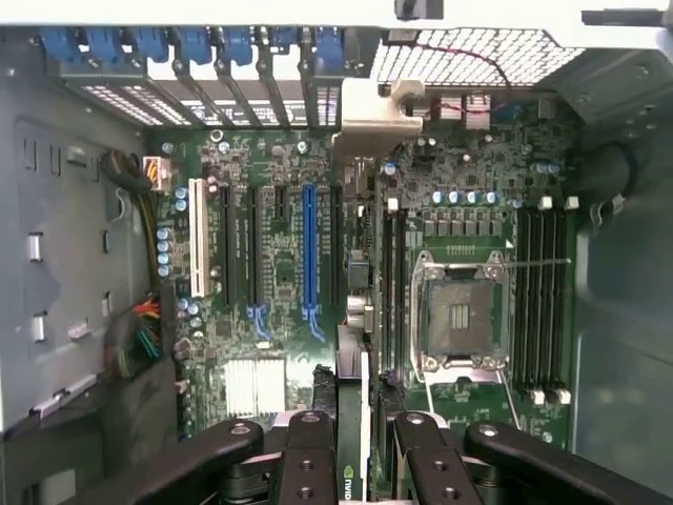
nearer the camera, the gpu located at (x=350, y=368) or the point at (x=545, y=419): gpu located at (x=350, y=368)
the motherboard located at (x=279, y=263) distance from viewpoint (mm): 315
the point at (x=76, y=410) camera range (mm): 204
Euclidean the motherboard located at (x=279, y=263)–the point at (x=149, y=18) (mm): 187
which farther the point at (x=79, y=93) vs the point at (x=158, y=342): point at (x=158, y=342)
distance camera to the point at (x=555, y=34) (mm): 172
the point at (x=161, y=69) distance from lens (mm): 202
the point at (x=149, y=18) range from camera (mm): 157
